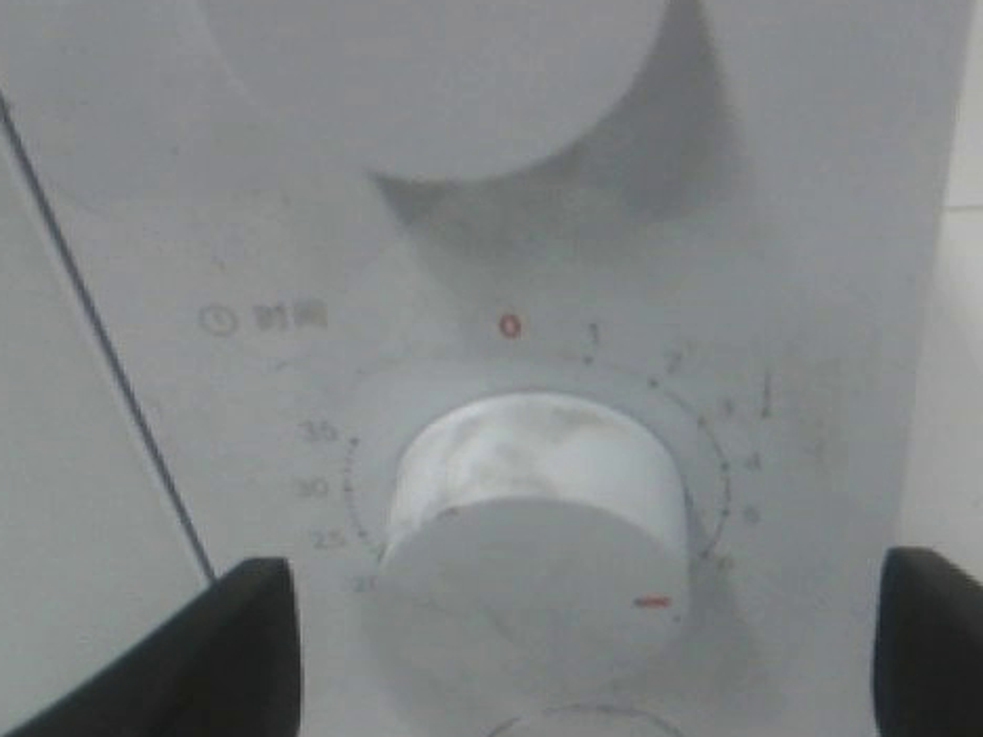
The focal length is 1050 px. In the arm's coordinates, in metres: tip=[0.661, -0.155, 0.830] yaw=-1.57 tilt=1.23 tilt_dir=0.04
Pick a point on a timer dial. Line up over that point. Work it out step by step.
Timer dial: at (540, 549)
Going straight down, the gripper lands at: (582, 624)
Offset right in the picture: about -0.003 m
Offset up in the picture: about 0.003 m
Picture right, in the arm's axes = (cos(yaw), sin(yaw)) = (cos(-1.57), sin(-1.57)) = (0.001, -1.000)
Picture up, in the arm's axes = (-sin(yaw), cos(yaw)) = (1.000, 0.001)
Move = offset right * picture right + offset up * picture up = -0.003 * (0.001, -1.000) + 0.003 * (1.000, 0.001) = (0.003, 0.003) m
Goal = tip + move = (0.661, -0.155) + (0.003, 0.003) = (0.664, -0.152) m
Length of the move = sqrt(0.003^2 + 0.003^2) = 0.004 m
Lined up already (within 0.02 m)? 0.004 < 0.02, so yes
